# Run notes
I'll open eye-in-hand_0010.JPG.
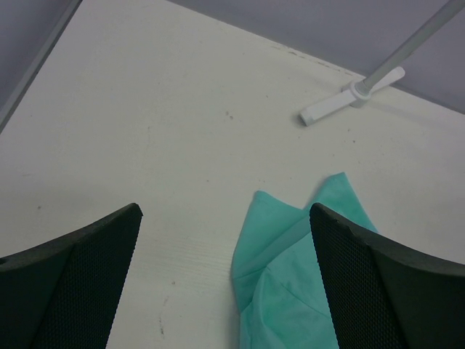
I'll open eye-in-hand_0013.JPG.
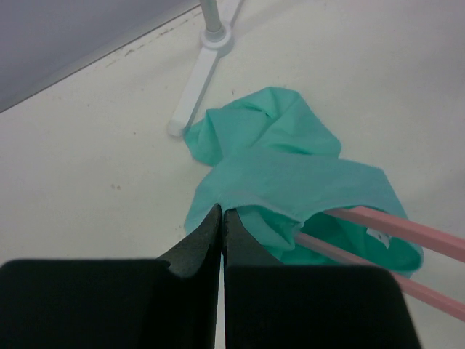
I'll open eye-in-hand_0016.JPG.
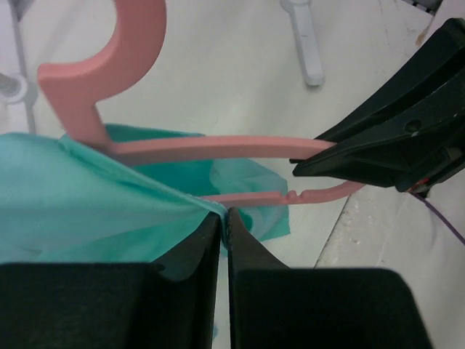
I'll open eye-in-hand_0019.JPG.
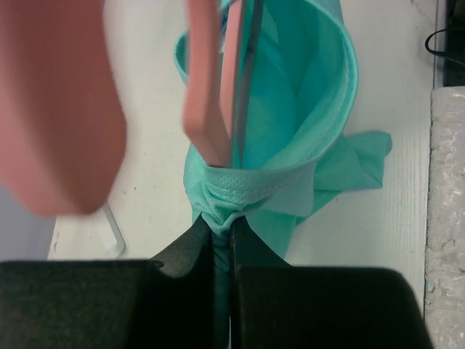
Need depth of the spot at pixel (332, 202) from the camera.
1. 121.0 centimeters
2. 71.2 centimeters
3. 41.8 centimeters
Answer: 3
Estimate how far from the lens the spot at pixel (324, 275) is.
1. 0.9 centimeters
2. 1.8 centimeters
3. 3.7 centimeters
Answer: 3
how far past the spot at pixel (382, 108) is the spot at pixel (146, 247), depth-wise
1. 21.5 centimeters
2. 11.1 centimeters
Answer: 2
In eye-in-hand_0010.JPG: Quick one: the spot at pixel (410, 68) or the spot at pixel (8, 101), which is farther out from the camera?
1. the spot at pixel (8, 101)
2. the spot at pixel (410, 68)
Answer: 2
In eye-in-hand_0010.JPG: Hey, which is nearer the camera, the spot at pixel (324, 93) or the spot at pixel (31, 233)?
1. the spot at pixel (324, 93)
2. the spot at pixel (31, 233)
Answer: 2
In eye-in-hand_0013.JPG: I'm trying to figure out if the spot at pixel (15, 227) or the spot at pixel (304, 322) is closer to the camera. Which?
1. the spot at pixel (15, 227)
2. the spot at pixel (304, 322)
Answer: 2
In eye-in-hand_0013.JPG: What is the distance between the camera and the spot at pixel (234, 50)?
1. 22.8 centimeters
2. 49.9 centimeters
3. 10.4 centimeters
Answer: 2
